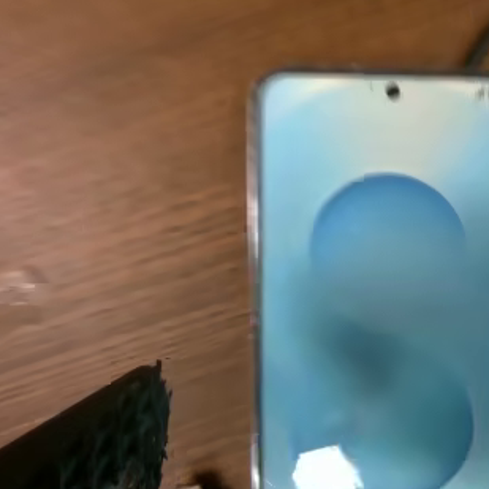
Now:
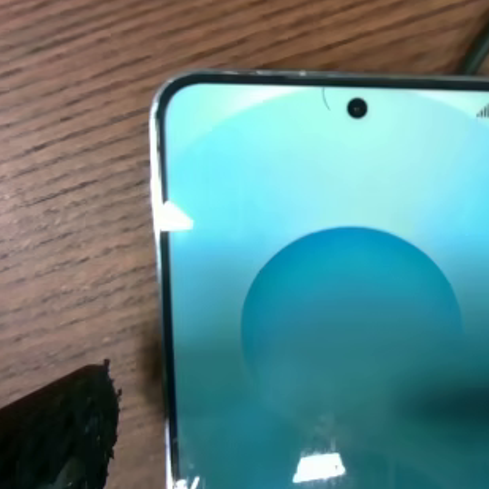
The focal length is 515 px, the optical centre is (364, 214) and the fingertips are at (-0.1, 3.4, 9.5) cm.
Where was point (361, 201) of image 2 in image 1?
[395, 155]
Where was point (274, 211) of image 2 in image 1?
[336, 160]
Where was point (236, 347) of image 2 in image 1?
[306, 261]
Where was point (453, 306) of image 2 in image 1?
[460, 231]
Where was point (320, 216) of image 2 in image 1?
[366, 164]
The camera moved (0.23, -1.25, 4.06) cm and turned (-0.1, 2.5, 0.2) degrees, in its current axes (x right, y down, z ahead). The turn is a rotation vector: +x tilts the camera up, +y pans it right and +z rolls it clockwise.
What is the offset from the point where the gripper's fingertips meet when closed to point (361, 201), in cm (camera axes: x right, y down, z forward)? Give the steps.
In image 1: (395, 155)
Lens distortion: small
Corrected for the turn = (395, 155) rotated by (0.1, -2.5, -0.2) degrees = (372, 154)
Parallax in y = 154 − 201 = -47 px
Pixels from centre = 154 − 214 = -60 px
Depth = (focal length × move down − pixels from centre × move ahead) ÷ parallax = (515 × (-1.25) − (-60) × 4.06) ÷ (-47) = (-643.75 − (-243.6)) ÷ (-47) = -400.15 ÷ (-47) = 8.5 cm
Right of the camera = (x − centre x) × depth ÷ focal length = (361 − 364) × 8.5 ÷ 515 = 0.0 cm
Down from the camera = (y − centre y) × depth ÷ focal length = (201 − 214) × 8.5 ÷ 515 = -0.2 cm
Offset = (right, down, depth) − fingertips = (0.0, -0.2, 8.5) − (-0.1, 3.4, 9.5) = (0.1, -3.6, -1.0) cm
Between the fingers? no
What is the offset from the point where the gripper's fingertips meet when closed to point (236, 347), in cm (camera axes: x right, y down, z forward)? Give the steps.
In image 1: (306, 261)
Lens distortion: small
Corrected for the turn = (306, 261) rotated by (0.1, -2.5, -0.2) degrees = (283, 261)
Parallax in y = 261 − 347 = -86 px
Pixels from centre = 261 − 214 = 47 px
Depth = (focal length × move down − pixels from centre × move ahead) ÷ parallax = (515 × (-1.25) − 47 × 4.06) ÷ (-86) = (-643.75 − 190.82) ÷ (-86) = -834.57 ÷ (-86) = 9.7 cm
Right of the camera = (x − centre x) × depth ÷ focal length = (236 − 364) × 9.7 ÷ 515 = -2.4 cm
Down from the camera = (y − centre y) × depth ÷ focal length = (347 − 214) × 9.7 ÷ 515 = 2.5 cm
Offset = (right, down, depth) − fingertips = (-2.4, 2.5, 9.7) − (-0.1, 3.4, 9.5) = (-2.3, -0.9, 0.2) cm
Between the fingers? maybe
